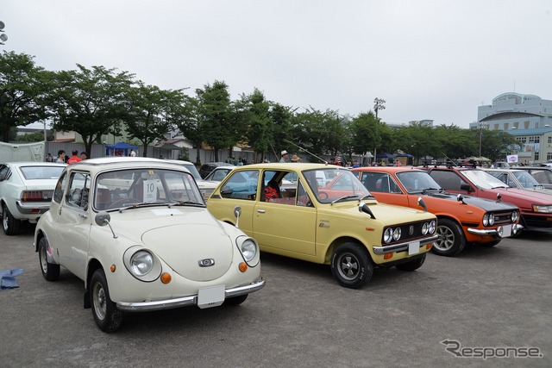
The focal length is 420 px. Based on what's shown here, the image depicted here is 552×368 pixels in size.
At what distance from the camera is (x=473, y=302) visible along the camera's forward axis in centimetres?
540

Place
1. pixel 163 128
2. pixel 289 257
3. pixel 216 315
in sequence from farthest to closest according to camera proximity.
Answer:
1. pixel 163 128
2. pixel 289 257
3. pixel 216 315

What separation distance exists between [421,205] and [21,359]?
591 cm

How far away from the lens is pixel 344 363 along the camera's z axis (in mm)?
3666

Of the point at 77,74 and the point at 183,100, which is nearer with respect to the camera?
the point at 77,74

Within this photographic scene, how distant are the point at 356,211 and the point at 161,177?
2.73m

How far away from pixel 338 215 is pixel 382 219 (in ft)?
2.03

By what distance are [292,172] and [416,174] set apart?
3.57 metres

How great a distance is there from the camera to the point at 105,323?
4.12 meters

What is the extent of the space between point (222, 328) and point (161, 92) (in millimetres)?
31056

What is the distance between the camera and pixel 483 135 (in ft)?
233

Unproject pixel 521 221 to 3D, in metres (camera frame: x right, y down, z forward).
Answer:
(5.80, 0.88, 9.93)

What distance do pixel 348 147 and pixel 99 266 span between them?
44294 mm

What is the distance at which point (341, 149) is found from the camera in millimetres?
46344

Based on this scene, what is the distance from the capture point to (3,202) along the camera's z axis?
954cm

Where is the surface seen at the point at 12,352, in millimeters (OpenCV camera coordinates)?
(-2380, 1519, 3795)

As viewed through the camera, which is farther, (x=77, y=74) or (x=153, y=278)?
(x=77, y=74)

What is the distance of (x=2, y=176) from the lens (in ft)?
33.4

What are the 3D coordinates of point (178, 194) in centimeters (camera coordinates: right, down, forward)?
(-121, 13, 524)

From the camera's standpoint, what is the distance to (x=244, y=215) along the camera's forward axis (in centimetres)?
711

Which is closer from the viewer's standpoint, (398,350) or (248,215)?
(398,350)

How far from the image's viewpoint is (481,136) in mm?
69438

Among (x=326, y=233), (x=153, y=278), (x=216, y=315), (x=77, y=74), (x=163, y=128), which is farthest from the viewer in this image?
(x=163, y=128)
